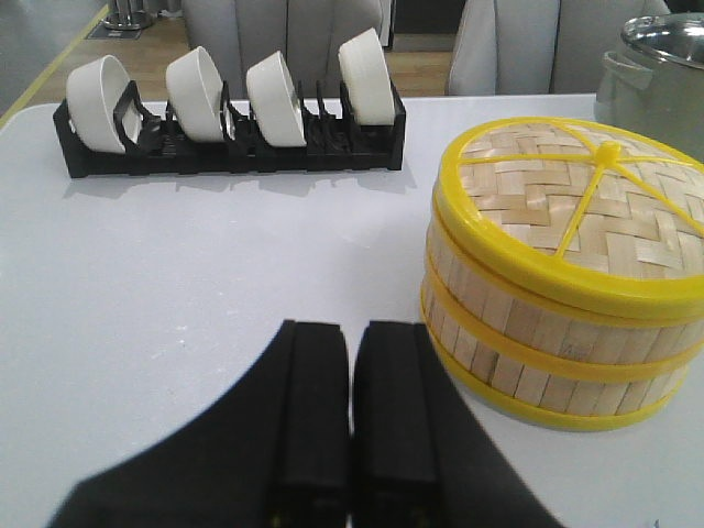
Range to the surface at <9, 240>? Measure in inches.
About 21.6 in.
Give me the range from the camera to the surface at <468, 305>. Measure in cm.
Maybe 38.2 cm.
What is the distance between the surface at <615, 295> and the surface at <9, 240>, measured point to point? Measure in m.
Close to 0.551 m.
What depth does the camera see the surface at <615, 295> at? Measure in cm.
Around 31.0 cm.
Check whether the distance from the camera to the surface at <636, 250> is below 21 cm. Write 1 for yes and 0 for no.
0
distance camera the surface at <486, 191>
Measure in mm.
Maybe 372 mm.
